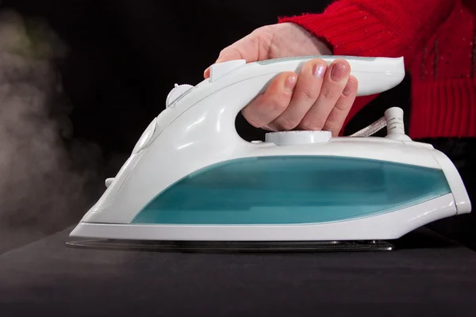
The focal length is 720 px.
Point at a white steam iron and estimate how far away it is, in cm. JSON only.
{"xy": [270, 173], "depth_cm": 51.1}
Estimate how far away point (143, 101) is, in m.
0.76
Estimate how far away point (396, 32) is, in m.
0.58
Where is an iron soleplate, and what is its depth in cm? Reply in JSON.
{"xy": [235, 246], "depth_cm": 51.0}
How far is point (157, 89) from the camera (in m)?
0.76
